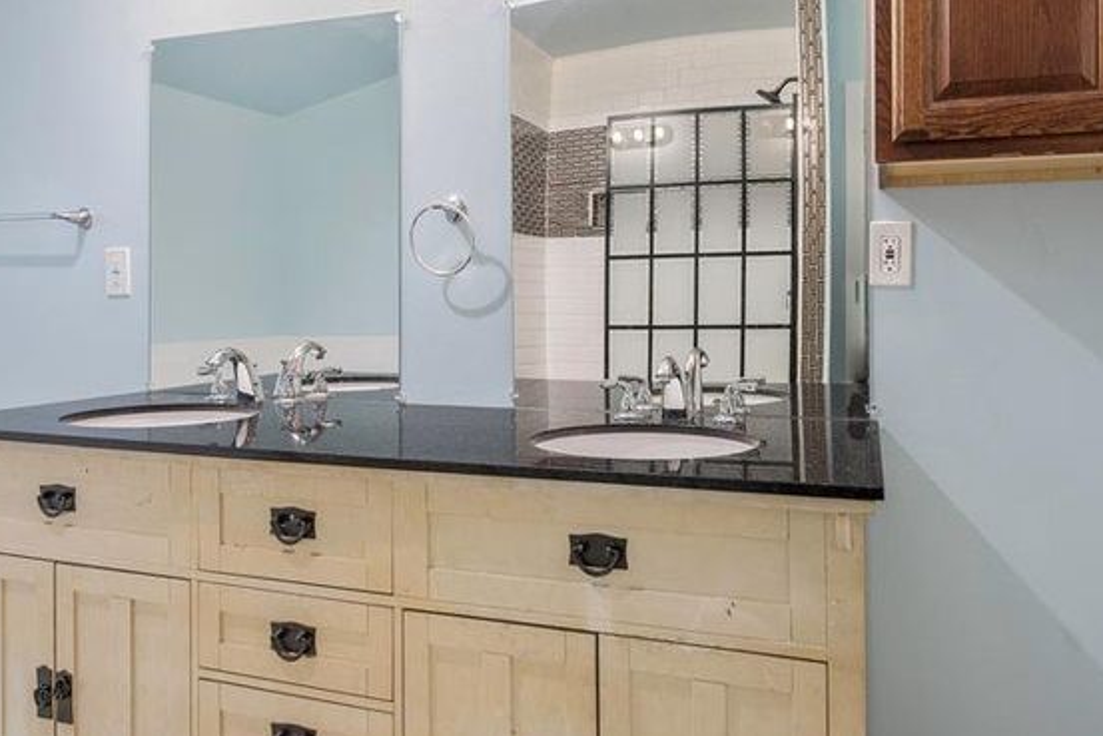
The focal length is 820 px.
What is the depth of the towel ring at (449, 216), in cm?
187.5
